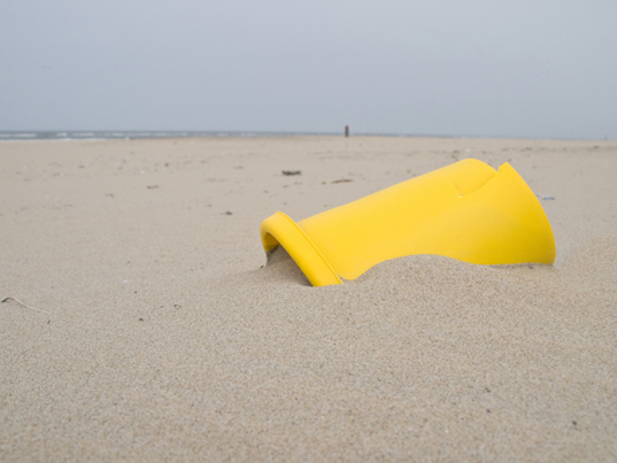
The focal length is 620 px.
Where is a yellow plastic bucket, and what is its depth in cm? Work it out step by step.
Position in the image: (421, 224)
Opposite edges: (263, 243), (542, 211)
Apparent size = √((542 - 263)² + (243 - 211)²) = 281 px
Real size ≈ 32.0 cm
Depth = focal length · real size / apparent size = 620 · 32.0 / 281 = 70.6 cm
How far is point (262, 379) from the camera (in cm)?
53.6
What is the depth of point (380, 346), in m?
0.56
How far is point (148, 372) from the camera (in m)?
0.55
